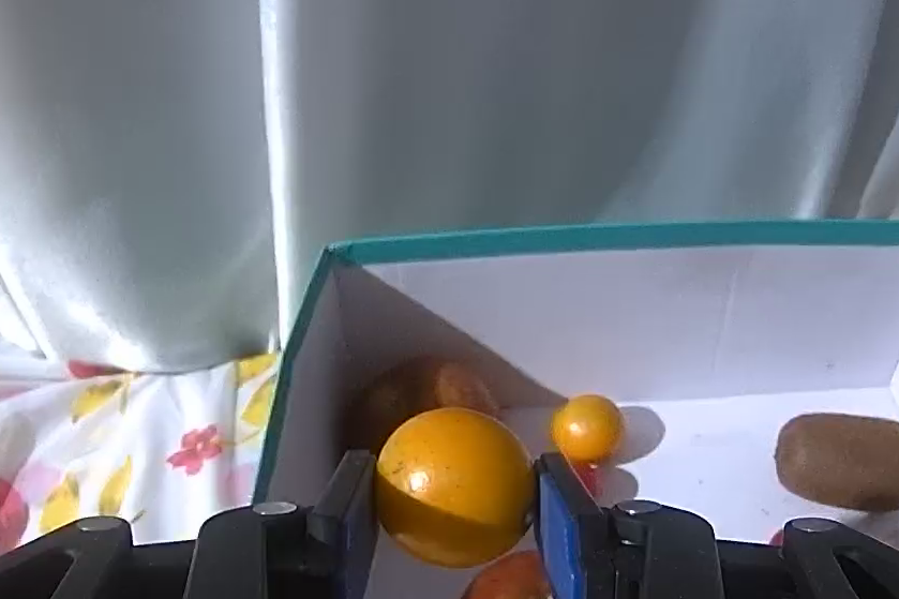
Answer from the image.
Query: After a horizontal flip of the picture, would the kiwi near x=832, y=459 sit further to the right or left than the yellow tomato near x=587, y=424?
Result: left
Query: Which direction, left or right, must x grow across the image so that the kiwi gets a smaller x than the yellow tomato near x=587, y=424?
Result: left
